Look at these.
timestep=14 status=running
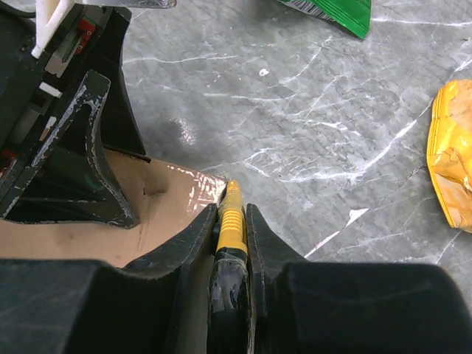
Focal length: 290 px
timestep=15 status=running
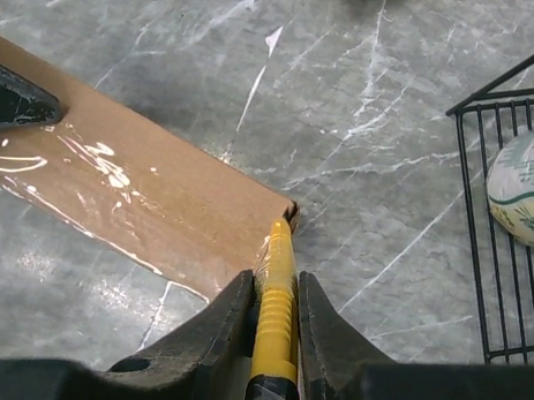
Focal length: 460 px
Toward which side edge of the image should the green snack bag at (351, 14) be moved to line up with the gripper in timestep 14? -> left
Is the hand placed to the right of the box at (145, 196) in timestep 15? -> yes
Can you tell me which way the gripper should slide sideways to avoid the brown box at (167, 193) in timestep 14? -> right
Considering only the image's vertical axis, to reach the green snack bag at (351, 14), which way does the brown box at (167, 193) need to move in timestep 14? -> up
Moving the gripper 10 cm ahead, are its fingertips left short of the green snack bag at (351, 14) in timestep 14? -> yes
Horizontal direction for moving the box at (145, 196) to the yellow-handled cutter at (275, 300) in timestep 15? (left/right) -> right
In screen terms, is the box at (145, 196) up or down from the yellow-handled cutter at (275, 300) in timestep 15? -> up
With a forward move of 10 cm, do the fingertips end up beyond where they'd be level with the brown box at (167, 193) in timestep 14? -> yes
